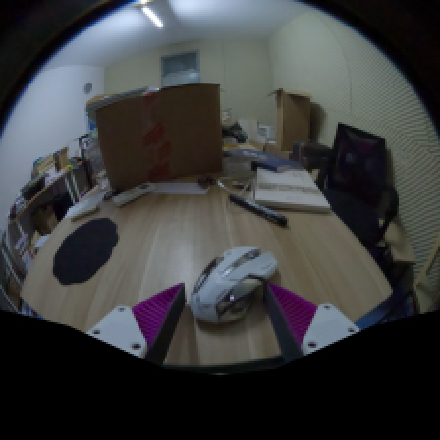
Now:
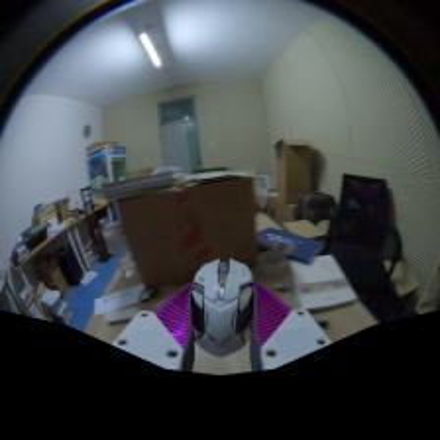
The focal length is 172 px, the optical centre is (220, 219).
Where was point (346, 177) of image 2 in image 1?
[342, 126]
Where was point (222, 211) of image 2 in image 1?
[185, 110]
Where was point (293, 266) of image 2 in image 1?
[260, 170]
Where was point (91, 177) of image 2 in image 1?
[90, 128]
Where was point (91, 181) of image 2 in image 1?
[90, 131]
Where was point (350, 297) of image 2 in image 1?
[321, 204]
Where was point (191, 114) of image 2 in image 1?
[195, 66]
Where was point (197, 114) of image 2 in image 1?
[200, 66]
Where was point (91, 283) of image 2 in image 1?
hidden
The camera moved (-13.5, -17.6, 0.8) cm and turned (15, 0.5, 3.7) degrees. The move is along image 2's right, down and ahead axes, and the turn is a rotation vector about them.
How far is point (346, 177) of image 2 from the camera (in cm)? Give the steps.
Same point in image 1: (342, 126)
Lens distortion: too large to triangulate
Estimated depth ~ 108.1 cm
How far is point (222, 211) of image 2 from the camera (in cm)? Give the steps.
Same point in image 1: (185, 110)
Lens distortion: too large to triangulate
Estimated depth ~ 50.0 cm
